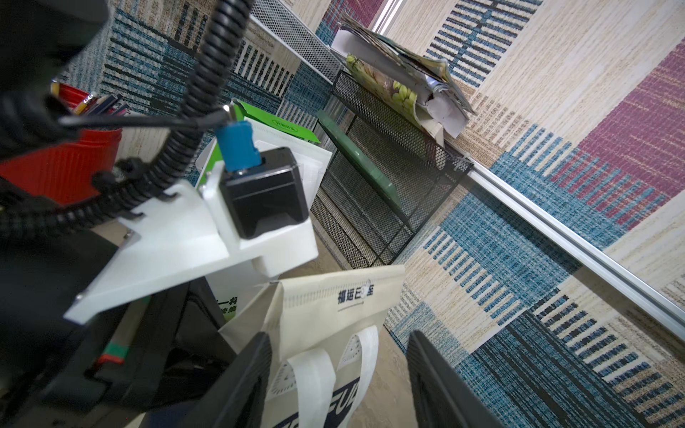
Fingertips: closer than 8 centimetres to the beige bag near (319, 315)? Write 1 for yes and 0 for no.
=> 1
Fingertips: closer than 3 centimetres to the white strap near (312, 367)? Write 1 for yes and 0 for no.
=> 0
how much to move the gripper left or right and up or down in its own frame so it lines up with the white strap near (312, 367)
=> left 1.4 centimetres / down 3.8 centimetres
